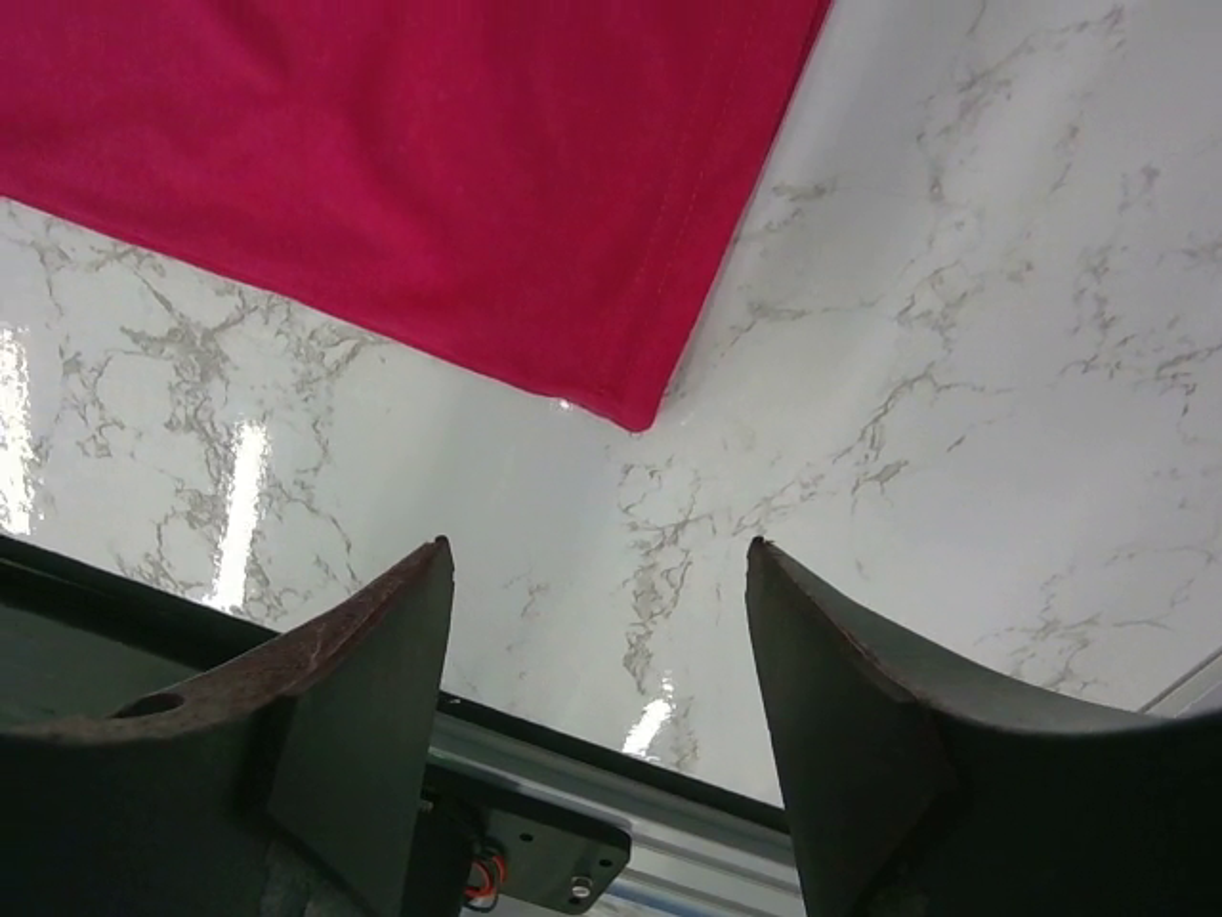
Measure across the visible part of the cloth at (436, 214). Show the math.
Physical size ~ 19.5 cm
Opposite edges: (58, 214), (739, 214)
Size in the image = 739 - 58 = 681 px
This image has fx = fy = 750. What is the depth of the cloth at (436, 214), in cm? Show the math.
Distance from the camera = focal length * physical size / size in the image = 750 * 19.5 / 681 = 21.5 cm
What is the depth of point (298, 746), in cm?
7.6
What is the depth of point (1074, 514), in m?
0.239
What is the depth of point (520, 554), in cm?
26.9
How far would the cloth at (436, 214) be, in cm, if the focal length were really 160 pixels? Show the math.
Distance from the camera = focal length * physical size / size in the image = 160 * 19.5 / 681 = 4.6 cm
